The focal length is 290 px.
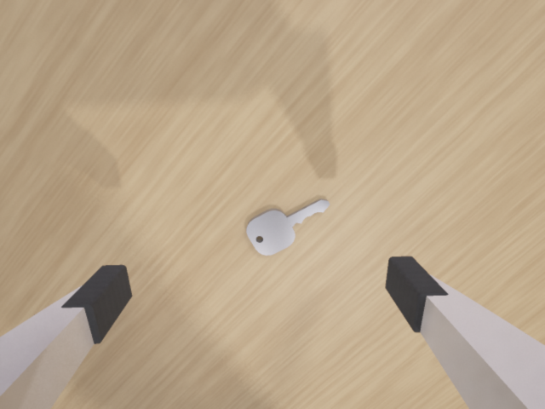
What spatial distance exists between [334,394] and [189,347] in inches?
4.00

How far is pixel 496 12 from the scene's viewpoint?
0.435ft

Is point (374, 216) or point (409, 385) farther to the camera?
point (409, 385)

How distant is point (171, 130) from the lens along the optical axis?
141 mm

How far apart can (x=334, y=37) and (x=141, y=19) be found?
0.276ft

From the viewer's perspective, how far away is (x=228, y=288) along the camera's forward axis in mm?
169

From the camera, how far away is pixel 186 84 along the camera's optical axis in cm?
13.5

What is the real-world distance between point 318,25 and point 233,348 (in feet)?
0.59

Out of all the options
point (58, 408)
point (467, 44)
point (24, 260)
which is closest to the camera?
point (467, 44)

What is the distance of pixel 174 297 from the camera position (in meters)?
0.17

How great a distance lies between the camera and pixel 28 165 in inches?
5.62

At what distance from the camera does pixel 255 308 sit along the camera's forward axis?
17.4 cm

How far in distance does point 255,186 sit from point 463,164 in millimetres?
109

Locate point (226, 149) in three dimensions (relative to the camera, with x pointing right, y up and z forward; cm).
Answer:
(-2.3, 2.7, 14.5)

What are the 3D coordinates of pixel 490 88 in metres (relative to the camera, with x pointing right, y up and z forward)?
(0.105, 0.056, 0.142)

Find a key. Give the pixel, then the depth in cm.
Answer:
(279, 227), 15.5 cm

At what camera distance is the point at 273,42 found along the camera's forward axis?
132 mm

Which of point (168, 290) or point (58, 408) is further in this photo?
point (58, 408)
